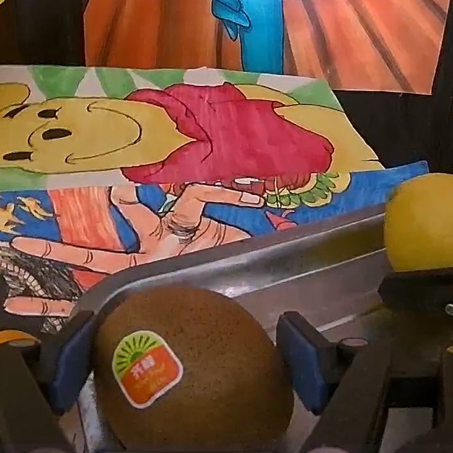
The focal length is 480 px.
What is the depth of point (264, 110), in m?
0.404
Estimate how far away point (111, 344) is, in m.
0.131
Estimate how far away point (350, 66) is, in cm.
72.0
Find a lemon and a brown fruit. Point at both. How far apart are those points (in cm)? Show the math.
Lemon: pixel (440, 221), depth ≈ 16.7 cm
Brown fruit: pixel (189, 373), depth ≈ 11.9 cm
Gap across the image ≈ 10.4 cm
Depth gap = 16.7 − 11.9 = 4.8 cm
Distance = √(gap across the image² + depth gap²) = √(10.4² + 4.8²) = 11.5 cm
